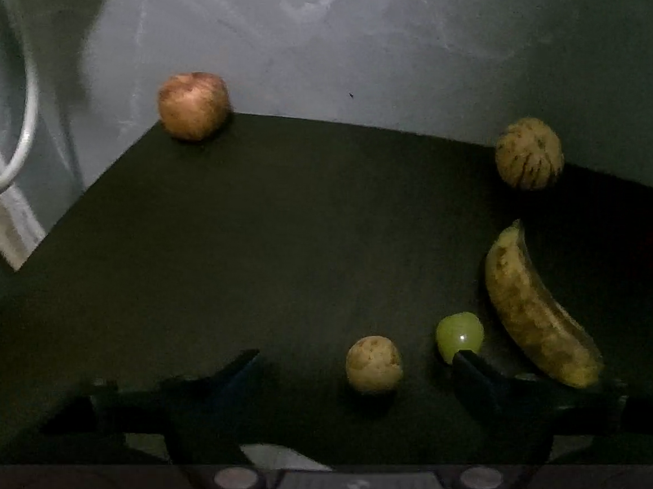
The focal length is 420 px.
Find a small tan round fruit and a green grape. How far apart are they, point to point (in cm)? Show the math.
Small tan round fruit: at (375, 364), depth: about 17.8 cm
Green grape: at (459, 332), depth: about 19.3 cm
Difference across the image: about 4.2 cm
Depth difference = 19.3 - 17.8 = 1.5 cm
Straight-line distance = sqrt(difference across the image^2 + depth difference^2) = sqrt(4.2^2 + 1.5^2) = 4.5 cm
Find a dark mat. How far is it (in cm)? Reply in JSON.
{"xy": [270, 232], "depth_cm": 26.9}
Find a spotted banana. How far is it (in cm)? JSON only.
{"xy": [535, 311], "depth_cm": 19.3}
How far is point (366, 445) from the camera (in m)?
0.18
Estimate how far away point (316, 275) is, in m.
0.24
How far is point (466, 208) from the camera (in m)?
0.29
